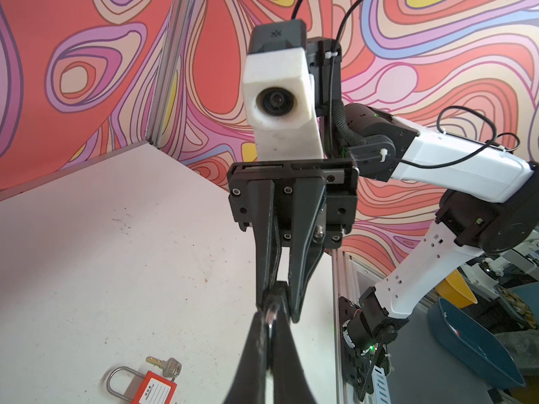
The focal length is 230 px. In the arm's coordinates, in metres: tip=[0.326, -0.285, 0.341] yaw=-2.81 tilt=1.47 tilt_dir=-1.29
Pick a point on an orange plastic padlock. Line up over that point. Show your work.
Orange plastic padlock: pixel (155, 392)
Where the gripper would land: below the picture
Offset right in the picture: about -0.010 m
Offset up in the picture: about 0.074 m
Picture right, in the arm's axes = (cos(yaw), sin(yaw)) = (cos(-2.81), sin(-2.81)) = (-0.946, -0.326)
Picture up, in the arm's axes = (-sin(yaw), cos(yaw)) = (0.326, -0.946)
Move = offset right * picture right + offset up * picture up = -0.010 * (-0.946, -0.326) + 0.074 * (0.326, -0.946) = (0.034, -0.067) m
Target = tip + move = (0.326, -0.285) + (0.034, -0.067) = (0.360, -0.352) m
Length of the move = sqrt(0.034^2 + (-0.067)^2) = 0.075 m
Lined up before the move (within 0.02 m)? 0.075 >= 0.02, so no
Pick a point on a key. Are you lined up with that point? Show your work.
Key: pixel (171, 366)
Where the gripper would land: below the picture
Offset right in the picture: about 0.003 m
Offset up in the picture: about 0.111 m
Picture right, in the arm's axes = (cos(yaw), sin(yaw)) = (cos(-2.81), sin(-2.81)) = (-0.946, -0.326)
Picture up, in the arm's axes = (-sin(yaw), cos(yaw)) = (0.326, -0.946)
Move = offset right * picture right + offset up * picture up = 0.003 * (-0.946, -0.326) + 0.111 * (0.326, -0.946) = (0.033, -0.106) m
Target = tip + move = (0.326, -0.285) + (0.033, -0.106) = (0.359, -0.391) m
Length of the move = sqrt(0.033^2 + (-0.106)^2) = 0.111 m
Lined up (within 0.02 m)? 0.111 >= 0.02, so no
